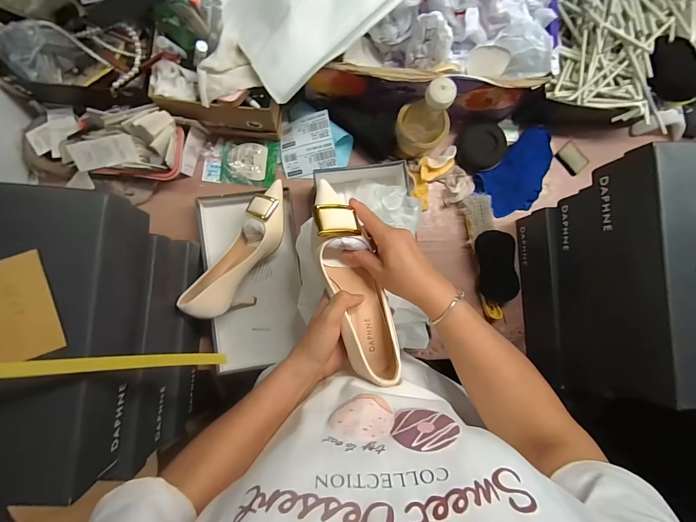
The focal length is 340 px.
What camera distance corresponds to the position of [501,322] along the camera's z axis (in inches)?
25.58

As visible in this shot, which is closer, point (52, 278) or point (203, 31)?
point (52, 278)

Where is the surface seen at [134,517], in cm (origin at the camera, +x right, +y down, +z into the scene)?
(-16.0, 19.3, 25.5)

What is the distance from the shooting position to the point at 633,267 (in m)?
0.413

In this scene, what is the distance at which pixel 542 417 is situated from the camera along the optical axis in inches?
13.10

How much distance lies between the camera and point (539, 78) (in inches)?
20.56

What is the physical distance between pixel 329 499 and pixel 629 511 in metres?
0.211

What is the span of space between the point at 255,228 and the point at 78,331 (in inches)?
10.78

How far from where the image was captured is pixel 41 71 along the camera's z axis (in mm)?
518

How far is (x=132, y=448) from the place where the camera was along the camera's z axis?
16.07 inches

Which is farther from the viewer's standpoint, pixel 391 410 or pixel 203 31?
pixel 203 31

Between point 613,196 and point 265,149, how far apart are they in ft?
1.759

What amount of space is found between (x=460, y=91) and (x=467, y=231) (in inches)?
9.47

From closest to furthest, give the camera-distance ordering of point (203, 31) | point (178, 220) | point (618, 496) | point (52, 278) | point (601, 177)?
point (618, 496)
point (52, 278)
point (601, 177)
point (203, 31)
point (178, 220)

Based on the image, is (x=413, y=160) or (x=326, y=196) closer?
(x=326, y=196)

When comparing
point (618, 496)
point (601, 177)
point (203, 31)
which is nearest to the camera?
point (618, 496)

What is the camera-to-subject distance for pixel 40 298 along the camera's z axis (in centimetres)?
32.5

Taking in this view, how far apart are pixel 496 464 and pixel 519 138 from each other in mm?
608

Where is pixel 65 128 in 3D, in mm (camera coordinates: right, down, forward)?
(-464, -217, 558)

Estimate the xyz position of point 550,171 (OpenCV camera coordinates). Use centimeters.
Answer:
(39.7, -17.5, 66.6)

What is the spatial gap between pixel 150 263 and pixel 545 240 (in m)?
0.604

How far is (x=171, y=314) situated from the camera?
1.594 feet

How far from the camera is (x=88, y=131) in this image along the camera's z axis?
55.0 cm
